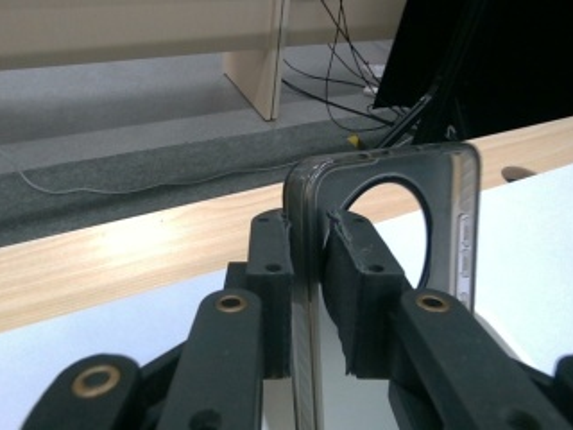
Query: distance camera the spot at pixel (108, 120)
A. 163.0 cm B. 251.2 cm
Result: A.
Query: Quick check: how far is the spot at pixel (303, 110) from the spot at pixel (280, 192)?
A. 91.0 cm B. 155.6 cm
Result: B.
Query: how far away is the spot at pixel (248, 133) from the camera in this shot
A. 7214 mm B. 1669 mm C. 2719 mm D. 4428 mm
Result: B.
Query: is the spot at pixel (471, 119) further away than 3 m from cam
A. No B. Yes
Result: A.
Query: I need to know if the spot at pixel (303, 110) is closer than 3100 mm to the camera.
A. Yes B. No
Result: A.
